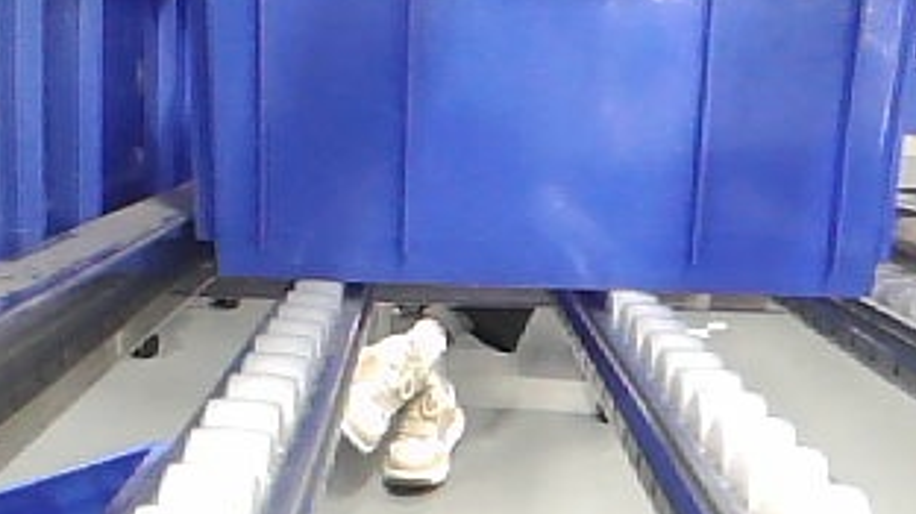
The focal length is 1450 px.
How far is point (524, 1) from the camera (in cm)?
65.6
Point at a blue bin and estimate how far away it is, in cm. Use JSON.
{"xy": [503, 92], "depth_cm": 66.7}
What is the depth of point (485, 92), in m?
0.667
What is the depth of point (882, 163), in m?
0.680
